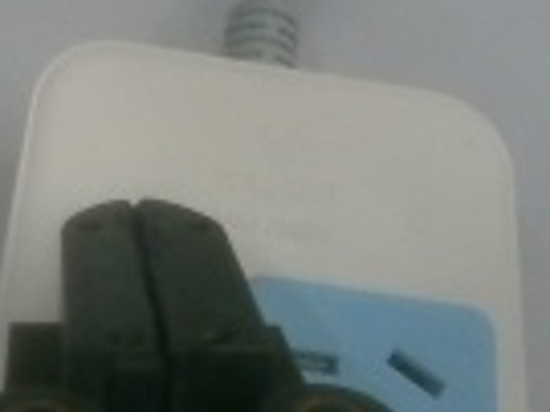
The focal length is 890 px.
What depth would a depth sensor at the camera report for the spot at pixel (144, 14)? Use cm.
16.1 cm
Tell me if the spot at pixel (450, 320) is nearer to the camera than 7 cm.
no
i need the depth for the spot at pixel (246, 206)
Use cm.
12.3 cm
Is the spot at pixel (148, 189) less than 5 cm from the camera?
no
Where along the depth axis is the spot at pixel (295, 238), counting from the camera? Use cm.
12.3 cm
